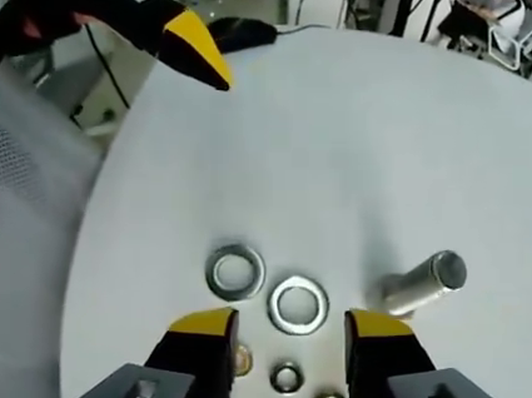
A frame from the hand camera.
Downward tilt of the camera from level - 59 degrees
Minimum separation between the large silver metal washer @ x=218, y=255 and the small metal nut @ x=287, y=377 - 0.042 m
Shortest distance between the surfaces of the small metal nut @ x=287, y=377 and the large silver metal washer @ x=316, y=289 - 0.016 m
